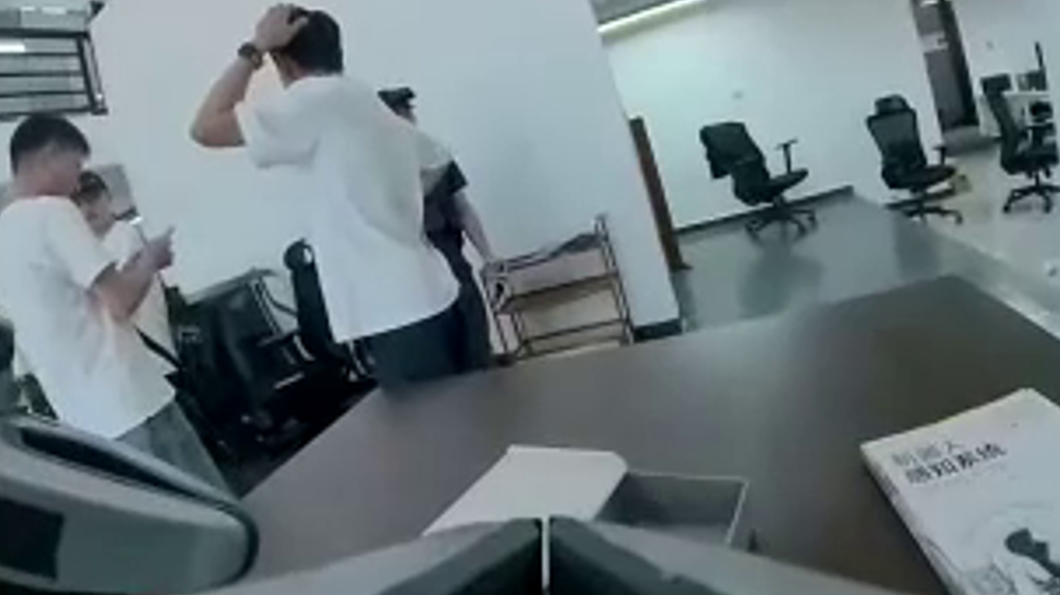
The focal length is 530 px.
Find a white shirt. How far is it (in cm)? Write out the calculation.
Pixel: (362, 162)
Opposite edges: (307, 80), (422, 319)
Size in pixels = √((422 - 307)² + (319 - 80)²) = 265 px
True size ≈ 64.7 cm
Distance from the camera = focal length × true size / size in pixels = 530 × 64.7 / 265 = 129.4 cm
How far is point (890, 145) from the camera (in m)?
4.14
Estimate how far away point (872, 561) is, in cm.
34.4
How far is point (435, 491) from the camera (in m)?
0.66
